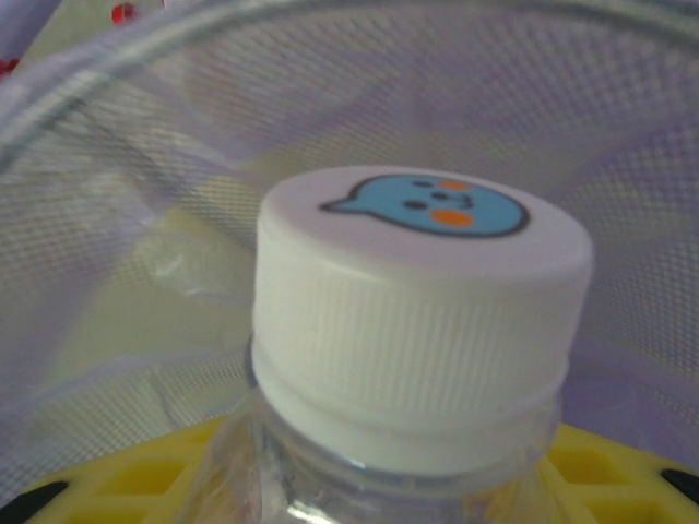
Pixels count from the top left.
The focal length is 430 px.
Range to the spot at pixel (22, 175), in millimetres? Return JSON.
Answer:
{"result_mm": 117}
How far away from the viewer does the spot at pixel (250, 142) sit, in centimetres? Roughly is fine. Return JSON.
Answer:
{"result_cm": 14}
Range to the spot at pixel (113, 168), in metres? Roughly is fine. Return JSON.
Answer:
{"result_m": 0.13}
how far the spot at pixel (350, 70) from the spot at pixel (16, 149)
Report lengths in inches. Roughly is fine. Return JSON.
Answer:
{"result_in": 4}
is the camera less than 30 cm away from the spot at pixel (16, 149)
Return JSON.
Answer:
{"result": true}
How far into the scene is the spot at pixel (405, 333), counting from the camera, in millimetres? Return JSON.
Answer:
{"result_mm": 53}
